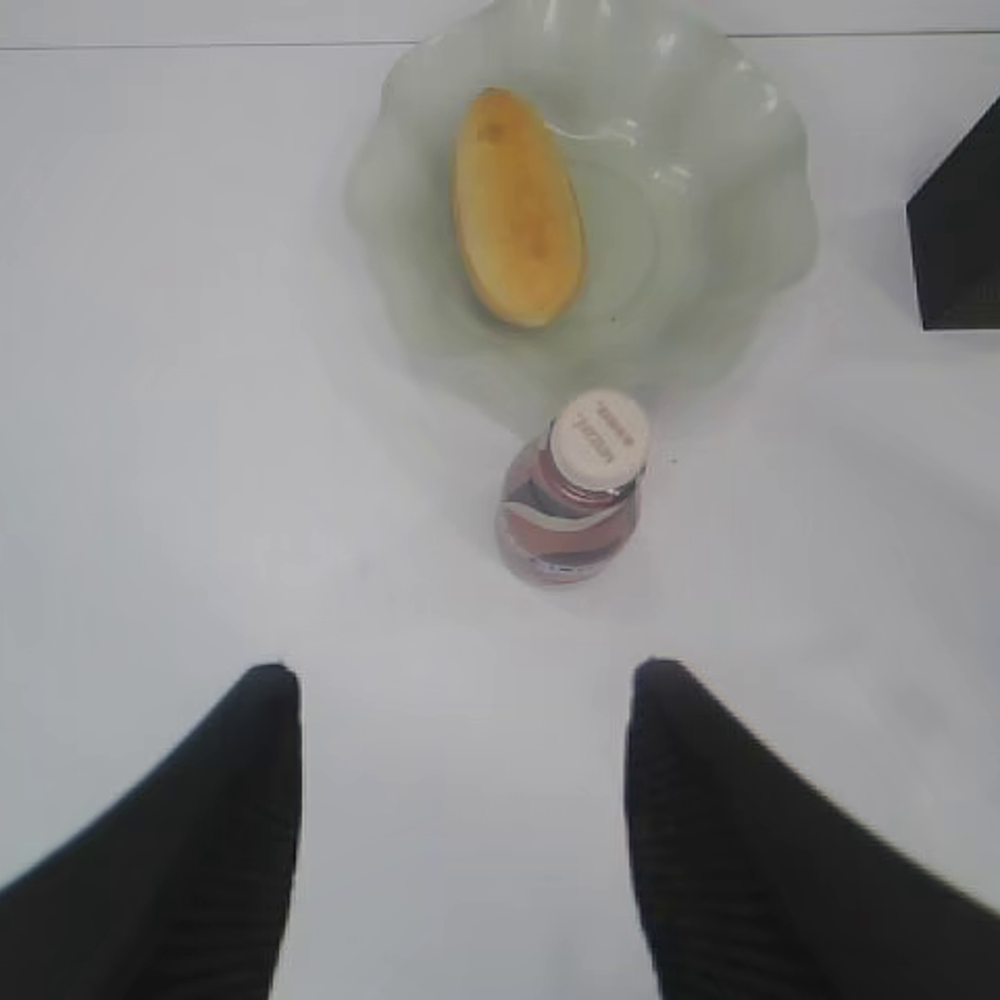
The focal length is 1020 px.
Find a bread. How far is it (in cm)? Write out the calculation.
Position in the image: (515, 207)
Edges: (485, 93), (543, 325)
Size in pixels = √((543 − 485)² + (325 − 93)²) = 239 px
Physical size ≈ 11.5 cm
Distance from the camera = focal length × physical size / size in pixels = 1020 × 11.5 / 239 = 49.1 cm
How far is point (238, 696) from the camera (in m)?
0.109
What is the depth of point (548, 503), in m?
0.374
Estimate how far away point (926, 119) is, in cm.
54.8
